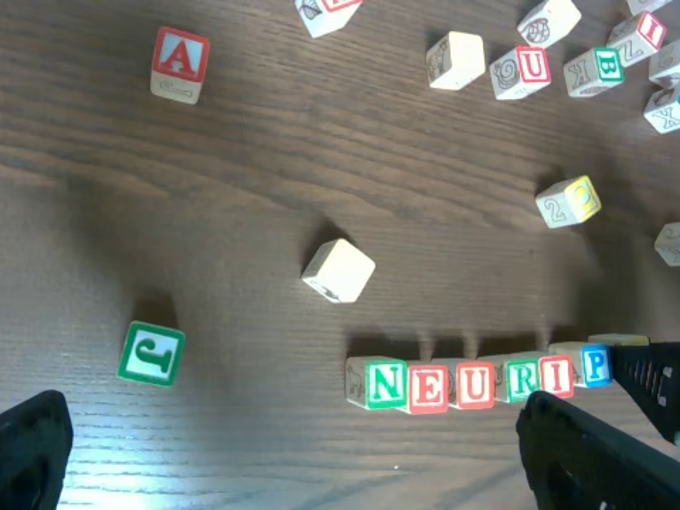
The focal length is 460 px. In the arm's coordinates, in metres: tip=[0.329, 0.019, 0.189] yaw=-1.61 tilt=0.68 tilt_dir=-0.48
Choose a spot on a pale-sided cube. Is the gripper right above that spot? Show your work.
Pale-sided cube: at (455, 57)
Where the gripper would land: (182, 355)
Gap right in the image ≈ 0.180 m
Gap up in the image ≈ 0.213 m
Image right, in the arm's axes = (cos(yaw), sin(yaw)) = (cos(-1.61), sin(-1.61)) = (-0.039, -0.999)
Image up, in the arm's axes = (-sin(yaw), cos(yaw)) = (0.999, -0.039)
Move = gap right · image right + gap up · image up = 0.180 · (-0.039, -0.999) + 0.213 · (0.999, -0.039) = (0.206, -0.188) m
New position = tip + move = (0.329, 0.019) + (0.206, -0.188) = (0.535, -0.169) m
Distance to move = √(0.206² + (-0.188)²) = 0.279 m
Lined up (within 0.02 m)? 0.279 ≥ 0.02, so no
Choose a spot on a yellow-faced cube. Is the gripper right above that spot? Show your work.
Yellow-faced cube: at (568, 203)
Where the gripper would land: (182, 355)
Gap right in the image ≈ 0.286 m
Gap up in the image ≈ 0.115 m
Image right, in the arm's axes = (cos(yaw), sin(yaw)) = (cos(-1.61), sin(-1.61)) = (-0.039, -0.999)
Image up, in the arm's axes = (-sin(yaw), cos(yaw)) = (0.999, -0.039)
Move = gap right · image right + gap up · image up = 0.286 · (-0.039, -0.999) + 0.115 · (0.999, -0.039) = (0.104, -0.290) m
New position = tip + move = (0.329, 0.019) + (0.104, -0.290) = (0.433, -0.271) m
Distance to move = √(0.104² + (-0.290)²) = 0.308 m
Lined up (within 0.02 m)? 0.308 ≥ 0.02, so no
